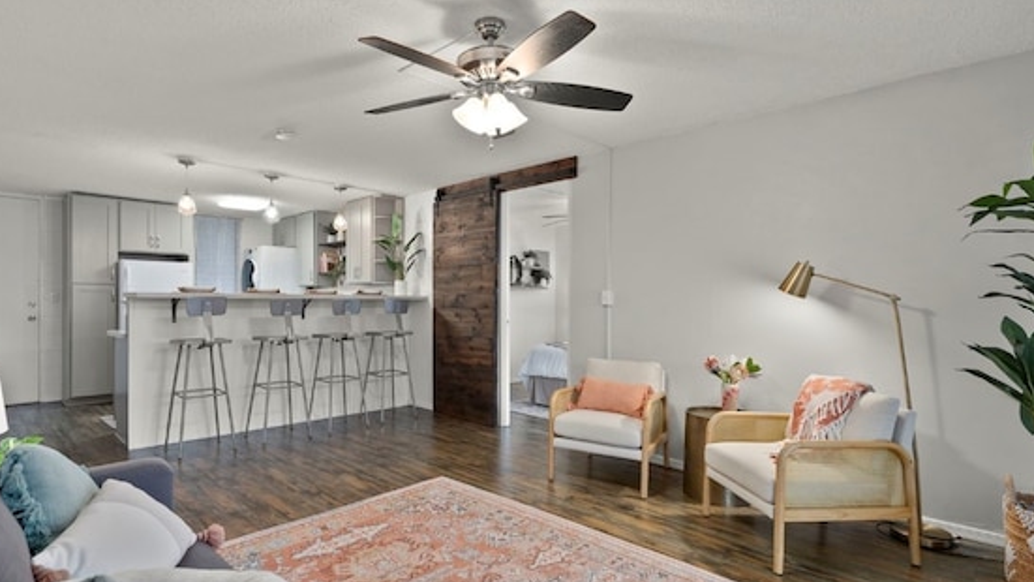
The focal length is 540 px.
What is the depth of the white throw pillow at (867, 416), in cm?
267.6
